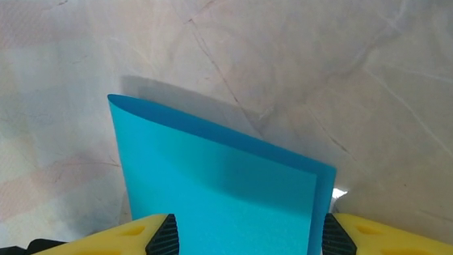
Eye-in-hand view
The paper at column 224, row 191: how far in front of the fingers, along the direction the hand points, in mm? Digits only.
19
